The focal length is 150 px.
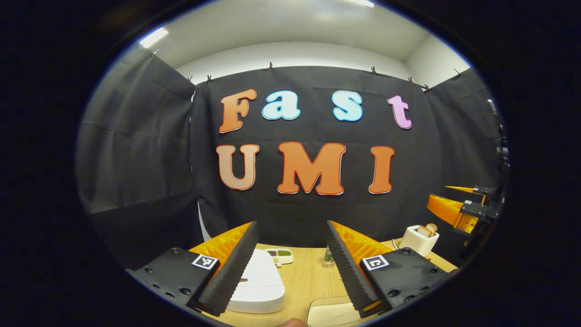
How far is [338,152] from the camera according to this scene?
0.72 meters

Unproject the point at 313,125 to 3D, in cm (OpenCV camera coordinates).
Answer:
(12.6, -24.7, 76.4)

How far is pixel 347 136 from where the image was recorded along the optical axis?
0.72 m

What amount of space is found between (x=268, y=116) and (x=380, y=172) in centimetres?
73.6

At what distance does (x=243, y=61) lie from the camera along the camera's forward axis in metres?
0.95

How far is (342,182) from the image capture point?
2.338 ft

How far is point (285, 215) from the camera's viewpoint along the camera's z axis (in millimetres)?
788

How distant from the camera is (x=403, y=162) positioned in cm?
58.2

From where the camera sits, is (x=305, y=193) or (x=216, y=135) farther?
(x=216, y=135)

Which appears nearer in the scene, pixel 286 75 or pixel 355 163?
pixel 355 163

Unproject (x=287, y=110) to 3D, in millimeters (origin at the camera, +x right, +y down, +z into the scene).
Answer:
(-24, -372, 815)

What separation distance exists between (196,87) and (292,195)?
1388mm

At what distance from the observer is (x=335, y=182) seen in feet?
2.38

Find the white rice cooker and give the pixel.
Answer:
(258, 284)

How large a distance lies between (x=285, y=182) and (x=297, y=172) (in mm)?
93

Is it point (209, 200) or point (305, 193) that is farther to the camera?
point (209, 200)

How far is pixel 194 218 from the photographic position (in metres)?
0.85

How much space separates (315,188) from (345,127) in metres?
0.41
